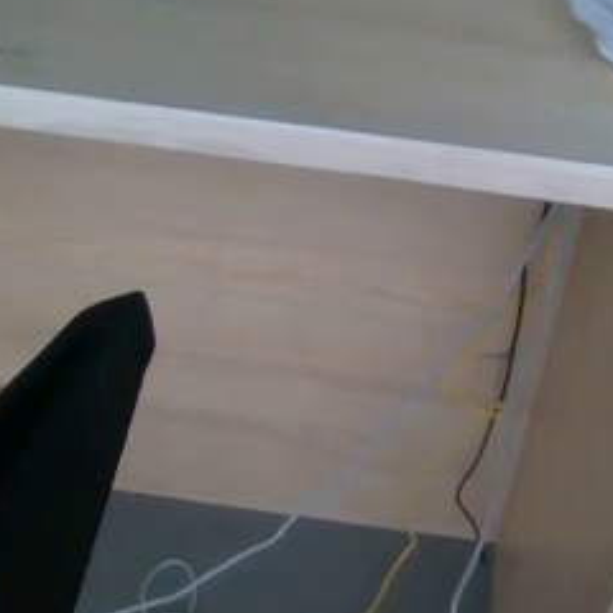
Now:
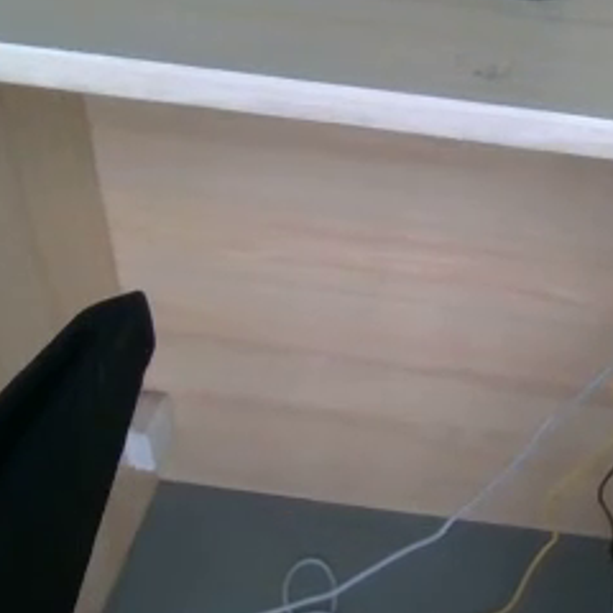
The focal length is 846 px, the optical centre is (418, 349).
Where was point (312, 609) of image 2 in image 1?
[166, 610]
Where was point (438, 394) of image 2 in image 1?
[290, 393]
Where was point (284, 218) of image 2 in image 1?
[110, 210]
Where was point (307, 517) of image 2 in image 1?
[175, 516]
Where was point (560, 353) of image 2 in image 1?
[406, 354]
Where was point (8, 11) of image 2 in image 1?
out of view
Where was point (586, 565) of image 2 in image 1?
[455, 572]
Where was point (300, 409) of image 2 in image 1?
[156, 407]
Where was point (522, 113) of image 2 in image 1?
out of view
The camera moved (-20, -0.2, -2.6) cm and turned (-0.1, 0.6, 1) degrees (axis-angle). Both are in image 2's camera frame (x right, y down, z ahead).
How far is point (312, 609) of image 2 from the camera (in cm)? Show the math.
Same point in image 1: (166, 610)
Lens distortion: small
Without the rotation = (166, 610) rotated by (0.1, -0.6, -1) degrees = (161, 614)
Parallax in x = 161 - 312 = -151 px
Pixels from centre = 161 - 418 = -257 px
Depth = (focal length * move right - pixels from centre * move ahead) / parallax = (846 * (-20) - (-257) * (-2.6)) / (-151) = (-16920 - 668.2) / (-151) = -17588.2 / (-151) = 116.5 cm
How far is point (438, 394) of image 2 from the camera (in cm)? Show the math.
Same point in image 1: (290, 393)
Lens distortion: small
Without the rotation = (290, 393) rotated by (0.1, -0.6, -1) degrees = (282, 394)
Parallax in x = 282 - 438 = -156 px
Pixels from centre = 282 - 418 = -136 px
Depth = (focal length * move right - pixels from centre * move ahead) / parallax = (846 * (-20) - (-136) * (-2.6)) / (-156) = (-16920 - 353.6) / (-156) = -17273.6 / (-156) = 110.7 cm
